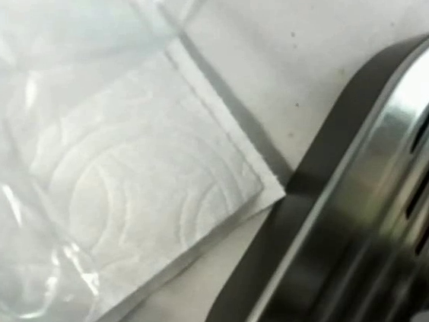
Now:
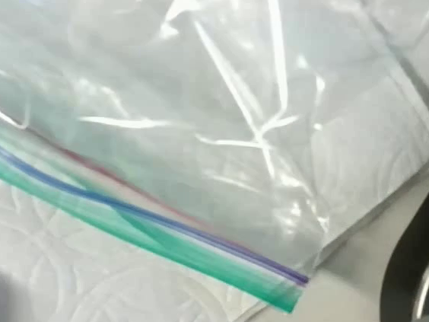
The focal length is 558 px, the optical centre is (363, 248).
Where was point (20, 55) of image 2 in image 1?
out of view
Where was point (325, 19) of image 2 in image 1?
[102, 16]
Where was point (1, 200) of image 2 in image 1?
out of view
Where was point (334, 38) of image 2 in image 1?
[116, 41]
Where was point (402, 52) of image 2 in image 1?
[213, 65]
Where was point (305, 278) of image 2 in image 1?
out of view
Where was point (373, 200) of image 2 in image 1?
[175, 248]
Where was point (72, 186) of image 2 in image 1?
out of view
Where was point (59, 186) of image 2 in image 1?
out of view
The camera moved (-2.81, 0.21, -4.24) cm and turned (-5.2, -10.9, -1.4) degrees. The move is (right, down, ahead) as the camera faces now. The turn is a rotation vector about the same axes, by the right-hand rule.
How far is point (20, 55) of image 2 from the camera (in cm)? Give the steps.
Same point in image 1: out of view, so can't triangulate
Depth by eye ~ 18.1 cm
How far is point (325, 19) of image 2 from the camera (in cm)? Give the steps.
Same point in image 1: (102, 16)
Lens distortion: small
Corrected for the turn = (102, 16) rotated by (5.2, 10.9, 1.4) degrees = (220, -33)
Parallax in x = 220 - 325 = -105 px
Pixels from centre = 220 - 363 = -143 px
Depth = (focal length * move right - pixels from centre * move ahead) / parallax = (558 * (-2.81) - (-143) * (-4.24)) / (-105) = (-1567.98 - 606.32) / (-105) = -2174.3 / (-105) = 20.7 cm
